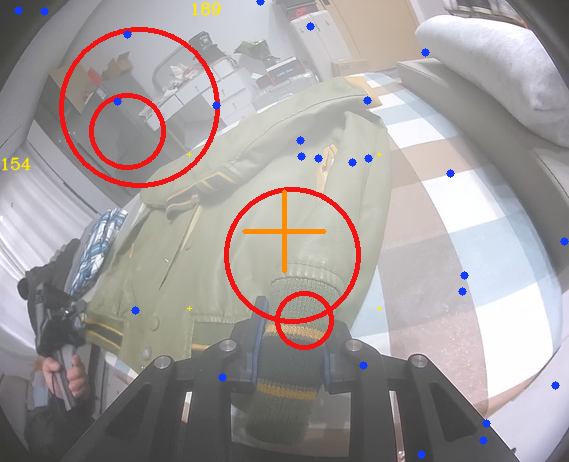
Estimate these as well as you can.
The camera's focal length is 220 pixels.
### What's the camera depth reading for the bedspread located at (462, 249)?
12.5 cm

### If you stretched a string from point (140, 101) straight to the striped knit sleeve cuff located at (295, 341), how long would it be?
249.5 cm

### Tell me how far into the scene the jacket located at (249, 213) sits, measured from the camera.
19.9 cm

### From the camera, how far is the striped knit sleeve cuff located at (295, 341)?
8.4 cm

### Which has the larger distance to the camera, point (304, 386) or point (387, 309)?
point (387, 309)

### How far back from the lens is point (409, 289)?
13.2 cm

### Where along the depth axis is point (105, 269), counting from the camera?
34.4 cm

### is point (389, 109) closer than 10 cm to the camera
nope

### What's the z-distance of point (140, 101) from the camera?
146.2 cm

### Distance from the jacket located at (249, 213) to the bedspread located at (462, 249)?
18.3 cm

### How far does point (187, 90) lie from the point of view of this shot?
127.0 cm

